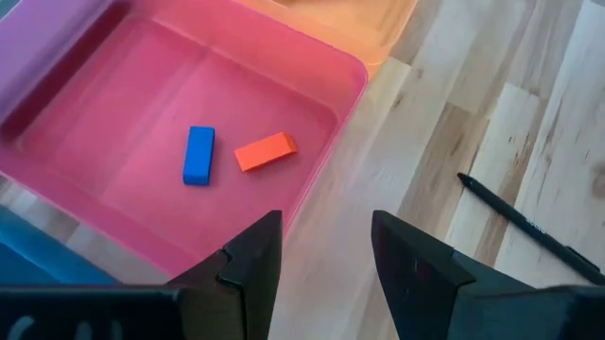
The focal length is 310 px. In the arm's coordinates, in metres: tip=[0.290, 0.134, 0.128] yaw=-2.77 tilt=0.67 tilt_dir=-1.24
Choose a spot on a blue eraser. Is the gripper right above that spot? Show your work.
Blue eraser: pixel (200, 142)
Where the gripper would land: (313, 252)
Gap right in the image ≈ -0.095 m
Gap up in the image ≈ 0.090 m
Image right, in the arm's axes = (cos(yaw), sin(yaw)) = (cos(-2.77), sin(-2.77)) = (-0.932, -0.363)
Image up, in the arm's axes = (-sin(yaw), cos(yaw)) = (0.363, -0.932)
Move = gap right × image right + gap up × image up = -0.095 × (-0.932, -0.363) + 0.090 × (0.363, -0.932) = (0.121, -0.049) m
Target = tip + move = (0.290, 0.134) + (0.121, -0.049) = (0.411, 0.085) m
Length of the move = √(0.121² + (-0.049)²) = 0.131 m
Lined up (within 0.02 m)? 0.131 ≥ 0.02, so no
